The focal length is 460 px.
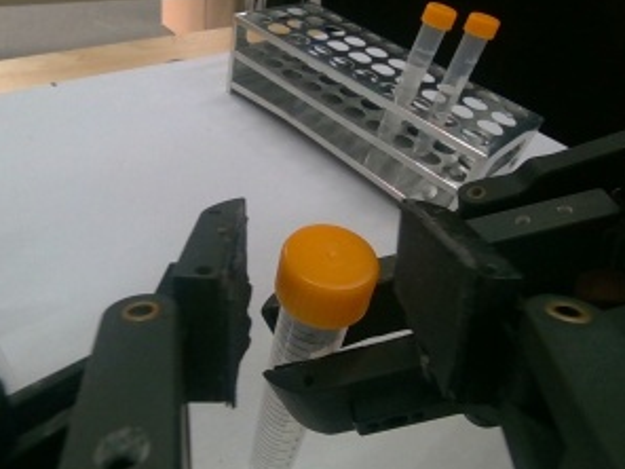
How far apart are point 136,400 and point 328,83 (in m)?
0.38

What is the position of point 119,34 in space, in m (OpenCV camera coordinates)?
(-0.876, -0.904, 1.995)

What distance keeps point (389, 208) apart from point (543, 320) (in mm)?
293

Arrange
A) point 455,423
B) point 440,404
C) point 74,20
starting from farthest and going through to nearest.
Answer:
point 74,20
point 455,423
point 440,404

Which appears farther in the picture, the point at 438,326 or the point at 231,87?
the point at 231,87

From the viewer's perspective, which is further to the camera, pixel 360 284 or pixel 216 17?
pixel 216 17

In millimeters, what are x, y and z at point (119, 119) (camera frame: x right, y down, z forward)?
(-159, -94, 362)

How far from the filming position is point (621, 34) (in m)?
0.82

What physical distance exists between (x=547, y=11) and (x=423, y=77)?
73.7cm

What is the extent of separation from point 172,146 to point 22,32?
6.610ft

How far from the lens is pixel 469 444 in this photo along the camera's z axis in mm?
230

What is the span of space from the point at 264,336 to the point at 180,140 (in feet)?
0.63

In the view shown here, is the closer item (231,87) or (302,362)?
(302,362)

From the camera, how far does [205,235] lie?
89 millimetres

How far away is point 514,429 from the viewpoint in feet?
0.24

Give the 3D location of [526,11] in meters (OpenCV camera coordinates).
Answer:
(0.420, -0.439, 0.929)

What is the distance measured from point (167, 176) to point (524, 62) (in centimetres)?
89.0

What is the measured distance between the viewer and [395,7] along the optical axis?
47.02 inches

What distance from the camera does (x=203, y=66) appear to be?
0.46 m

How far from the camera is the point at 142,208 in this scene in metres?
0.30

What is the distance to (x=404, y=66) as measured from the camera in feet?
1.22

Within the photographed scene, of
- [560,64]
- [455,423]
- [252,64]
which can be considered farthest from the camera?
[560,64]

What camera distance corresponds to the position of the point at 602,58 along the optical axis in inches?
33.49
